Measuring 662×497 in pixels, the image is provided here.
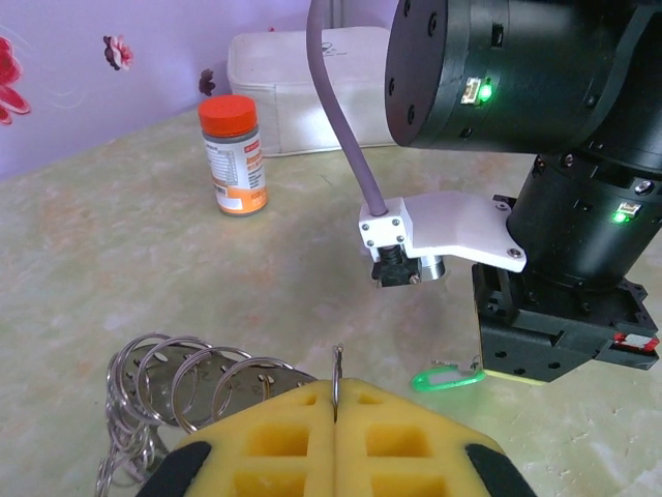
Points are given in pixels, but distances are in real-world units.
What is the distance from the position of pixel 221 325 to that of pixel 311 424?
0.258 meters

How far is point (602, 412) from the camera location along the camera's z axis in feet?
0.844

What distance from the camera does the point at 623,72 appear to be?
0.121 metres

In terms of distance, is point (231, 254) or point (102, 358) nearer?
point (102, 358)

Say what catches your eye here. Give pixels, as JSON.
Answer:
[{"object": "keyring", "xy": [337, 364]}]

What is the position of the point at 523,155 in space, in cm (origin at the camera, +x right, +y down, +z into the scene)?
(24.6, -11.8, 51.6)

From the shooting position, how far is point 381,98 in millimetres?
489

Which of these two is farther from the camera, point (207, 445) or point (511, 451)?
point (511, 451)

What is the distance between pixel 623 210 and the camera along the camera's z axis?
153 millimetres

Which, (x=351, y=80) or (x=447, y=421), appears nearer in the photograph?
(x=447, y=421)

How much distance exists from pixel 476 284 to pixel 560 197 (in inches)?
2.45

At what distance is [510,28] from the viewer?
113 millimetres

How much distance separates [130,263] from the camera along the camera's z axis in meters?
0.367

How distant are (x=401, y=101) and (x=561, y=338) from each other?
0.119m

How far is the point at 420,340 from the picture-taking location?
0.301 metres

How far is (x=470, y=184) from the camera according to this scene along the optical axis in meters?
0.465

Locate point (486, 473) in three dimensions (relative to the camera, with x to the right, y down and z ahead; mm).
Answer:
(22, 32, 57)

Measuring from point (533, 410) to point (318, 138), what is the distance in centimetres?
37.6
